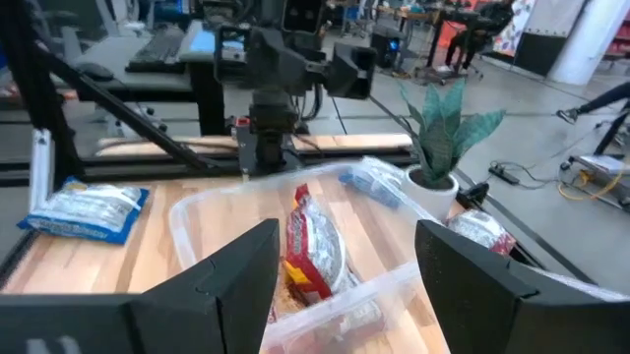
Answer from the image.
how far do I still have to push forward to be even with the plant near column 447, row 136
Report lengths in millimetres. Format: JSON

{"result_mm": 396}

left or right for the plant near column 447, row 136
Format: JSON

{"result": "right"}

